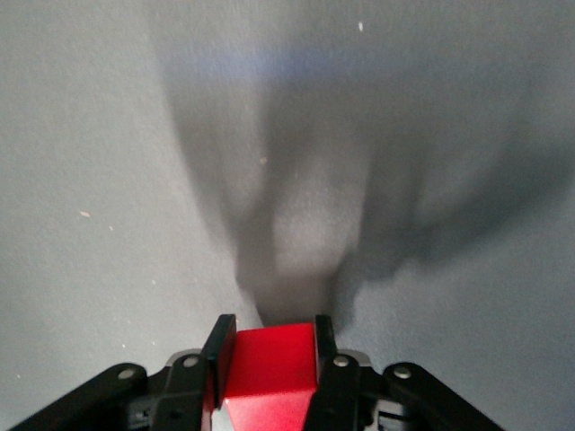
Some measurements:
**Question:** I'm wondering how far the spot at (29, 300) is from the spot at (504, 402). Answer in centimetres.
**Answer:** Around 26.1 centimetres

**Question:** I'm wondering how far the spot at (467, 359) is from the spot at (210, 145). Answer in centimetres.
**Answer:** Around 15.4 centimetres

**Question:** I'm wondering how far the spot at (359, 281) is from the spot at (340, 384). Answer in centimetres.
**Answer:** Around 5.4 centimetres

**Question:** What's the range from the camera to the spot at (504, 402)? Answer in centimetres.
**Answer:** Around 18.0 centimetres

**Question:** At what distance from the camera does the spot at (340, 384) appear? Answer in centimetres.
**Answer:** Around 10.3 centimetres

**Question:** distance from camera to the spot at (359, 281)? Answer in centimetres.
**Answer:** Around 14.9 centimetres

